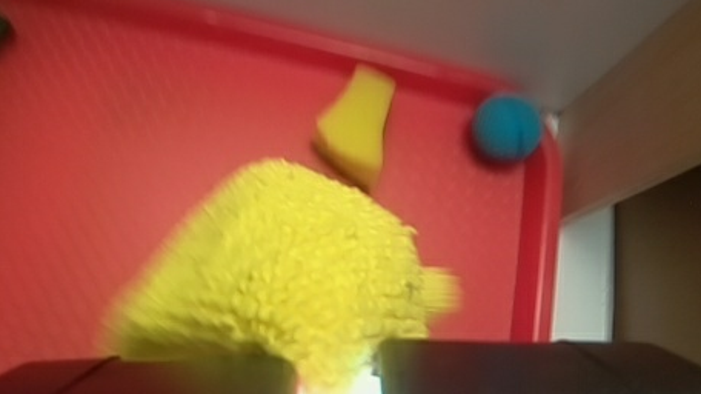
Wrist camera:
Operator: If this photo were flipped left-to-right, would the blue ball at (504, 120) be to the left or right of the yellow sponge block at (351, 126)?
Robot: left
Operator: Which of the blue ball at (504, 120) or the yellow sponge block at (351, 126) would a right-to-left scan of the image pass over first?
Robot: the blue ball
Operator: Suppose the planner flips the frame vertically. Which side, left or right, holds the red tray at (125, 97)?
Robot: left
